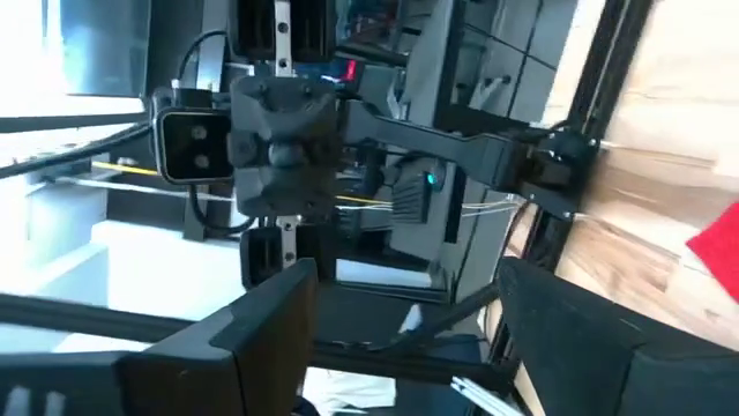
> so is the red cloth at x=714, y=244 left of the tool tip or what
no
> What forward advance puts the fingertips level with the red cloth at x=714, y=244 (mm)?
221 millimeters ahead.
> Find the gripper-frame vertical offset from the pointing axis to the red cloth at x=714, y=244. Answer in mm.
It's 99 millimeters down.
